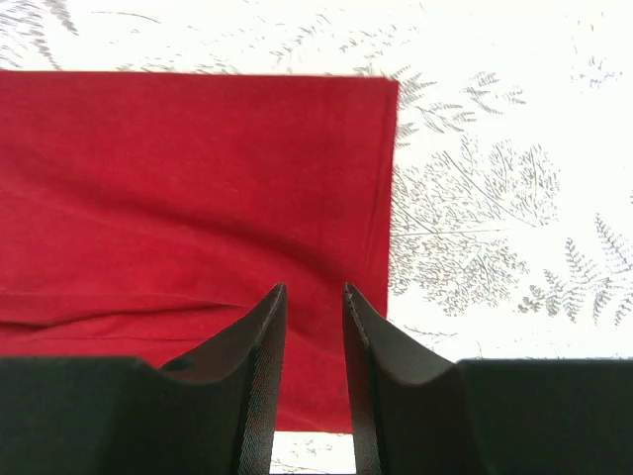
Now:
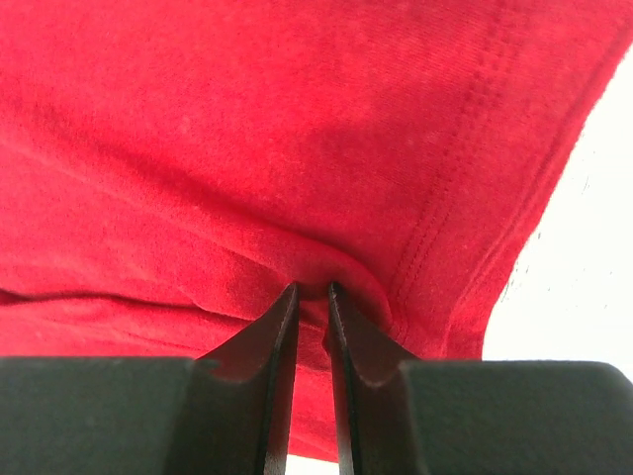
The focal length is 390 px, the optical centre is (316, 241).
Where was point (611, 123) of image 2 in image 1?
[438, 192]
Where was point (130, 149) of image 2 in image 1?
[163, 202]
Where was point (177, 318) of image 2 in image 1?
[180, 320]
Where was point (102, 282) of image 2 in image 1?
[122, 296]
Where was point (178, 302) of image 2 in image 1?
[181, 309]
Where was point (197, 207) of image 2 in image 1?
[206, 239]
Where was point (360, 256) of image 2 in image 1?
[310, 269]
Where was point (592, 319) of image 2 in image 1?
[449, 304]
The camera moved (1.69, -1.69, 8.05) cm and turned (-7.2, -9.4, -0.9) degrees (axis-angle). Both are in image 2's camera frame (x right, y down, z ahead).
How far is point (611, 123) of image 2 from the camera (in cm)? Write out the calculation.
Same point in image 1: (438, 192)
Lens distortion: small
Corrected for the turn = (438, 192) rotated by (7.2, 9.4, 0.9) degrees = (518, 138)
Parallax in x = 518 - 611 = -93 px
Pixels from centre = 518 - 316 = 202 px
Depth = (focal length * move right - pixels from centre * move ahead) / parallax = (390 * 1.69 - 202 * 8.05) / (-93) = (659.1 - 1626.1) / (-93) = -967 / (-93) = 10.4 cm
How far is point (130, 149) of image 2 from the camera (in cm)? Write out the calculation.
Same point in image 1: (163, 202)
Lens distortion: small
Corrected for the turn = (163, 202) rotated by (7.2, 9.4, 0.9) degrees = (232, 153)
Parallax in x = 232 - 130 = 102 px
Pixels from centre = 232 - 316 = -84 px
Depth = (focal length * move right - pixels from centre * move ahead) / parallax = (390 * 1.69 - (-84) * 8.05) / 102 = (659.1 - (-676.2)) / 102 = 1335.3 / 102 = 13.1 cm
